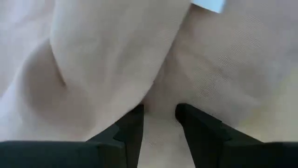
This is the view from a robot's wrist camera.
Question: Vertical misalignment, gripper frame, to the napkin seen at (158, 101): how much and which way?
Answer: 0.009 m up

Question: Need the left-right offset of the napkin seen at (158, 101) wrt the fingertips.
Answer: 0.004 m left

